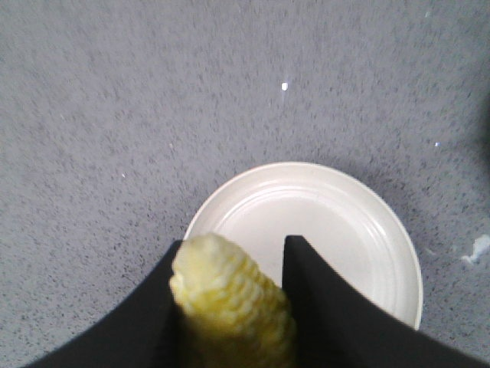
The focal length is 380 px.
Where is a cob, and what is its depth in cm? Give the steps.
Position in the image: (239, 325)
Edge pixels: (174, 300), (288, 300)
Size in pixels = 288 - 174 = 114 px
True size ≈ 2.5 cm
Depth = focal length * true size / size in pixels = 380 * 2.5 / 114 = 8.3 cm
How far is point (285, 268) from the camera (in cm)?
11.3
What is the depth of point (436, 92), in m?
0.387
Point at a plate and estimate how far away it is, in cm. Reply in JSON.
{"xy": [274, 201], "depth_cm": 34.9}
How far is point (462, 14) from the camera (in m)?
0.419
